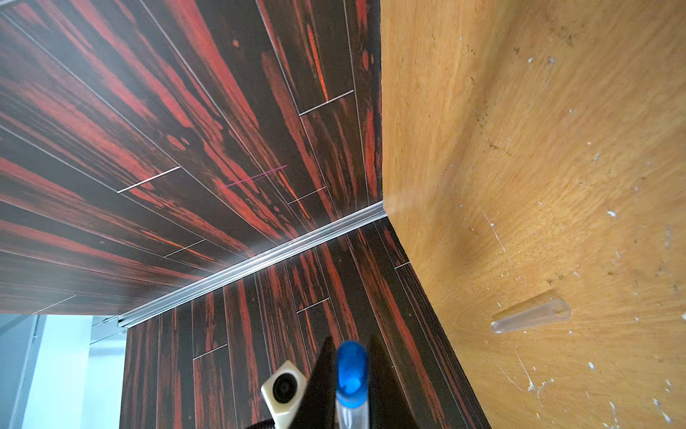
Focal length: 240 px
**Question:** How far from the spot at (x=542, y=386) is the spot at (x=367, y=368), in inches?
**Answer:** Going straight from the spot at (x=367, y=368) to the spot at (x=542, y=386) covers 13.0 inches.

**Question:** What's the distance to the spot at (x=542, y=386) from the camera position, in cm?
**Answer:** From where the picture was taken, the spot at (x=542, y=386) is about 27.9 centimetres away.

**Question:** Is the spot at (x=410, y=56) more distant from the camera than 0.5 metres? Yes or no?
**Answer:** no

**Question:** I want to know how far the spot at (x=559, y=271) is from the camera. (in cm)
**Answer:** From where the picture was taken, the spot at (x=559, y=271) is about 19.4 centimetres away.

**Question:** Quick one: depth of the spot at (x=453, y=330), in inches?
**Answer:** Measured from the camera, the spot at (x=453, y=330) is 20.8 inches away.

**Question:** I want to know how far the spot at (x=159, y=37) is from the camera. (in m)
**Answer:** The spot at (x=159, y=37) sits 0.271 metres from the camera.

